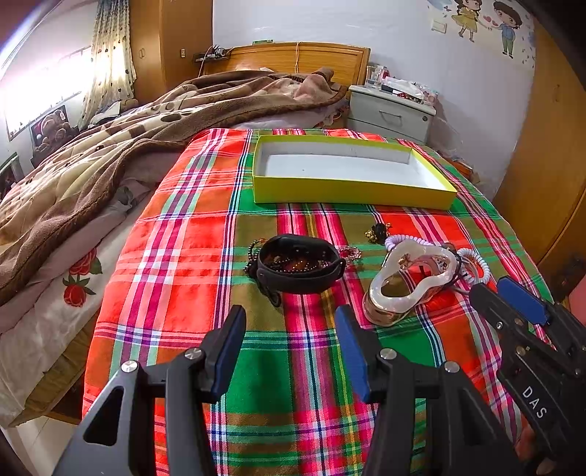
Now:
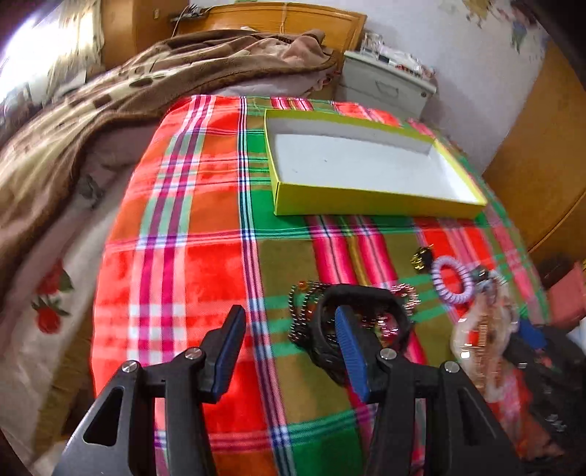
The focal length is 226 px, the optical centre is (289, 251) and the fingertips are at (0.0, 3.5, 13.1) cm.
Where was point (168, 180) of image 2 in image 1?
[186, 184]
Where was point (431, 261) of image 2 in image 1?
[385, 235]
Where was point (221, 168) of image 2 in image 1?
[224, 176]
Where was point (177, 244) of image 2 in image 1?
[184, 217]
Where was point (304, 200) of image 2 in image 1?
[276, 190]
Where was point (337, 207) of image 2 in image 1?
[303, 197]
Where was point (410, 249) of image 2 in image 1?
[366, 225]
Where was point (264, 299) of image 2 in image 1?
[234, 248]
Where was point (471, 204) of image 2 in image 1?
[437, 190]
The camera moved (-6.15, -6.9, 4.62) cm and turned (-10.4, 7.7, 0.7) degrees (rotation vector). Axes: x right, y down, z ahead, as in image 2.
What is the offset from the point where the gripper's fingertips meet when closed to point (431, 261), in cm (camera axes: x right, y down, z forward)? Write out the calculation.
Match in image 1: (385, 235)
Lens distortion: too large to triangulate
Estimated depth ≈ 17.5 cm
Right of the camera ≈ 12.8 cm
Down from the camera ≈ 0.9 cm
From the fingertips = (right, down, depth) − fingertips = (12.8, 0.9, 17.5) − (0.0, 3.5, 13.1) = (12.8, -2.6, 4.4) cm
Is that point where the fingertips would close? no
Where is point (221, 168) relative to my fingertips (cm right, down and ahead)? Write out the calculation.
Match in image 1: (224, 176)
Lens distortion: small
Corrected for the turn = (224, 176) rotated by (10.4, -7.7, -0.7) degrees = (181, 122)
Shift in y = 122 − 168 = -46 px
Pixels from centre = 122 − 251 = -129 px
Depth = (focal length × move down − pixels from centre × move ahead) / shift = (226 × (-6.9) − (-129) × 4.62) / (-46) = (-1559.4 − (-595.98)) / (-46) = -963.42 / (-46) = 20.9 cm
Right of the camera ≈ -6.9 cm
Down from the camera ≈ -8.5 cm
From the fingertips = (right, down, depth) − fingertips = (-6.9, -8.5, 20.9) − (0.0, 3.5, 13.1) = (-6.9, -12.0, 7.8) cm
Is that point where the fingertips would close? no
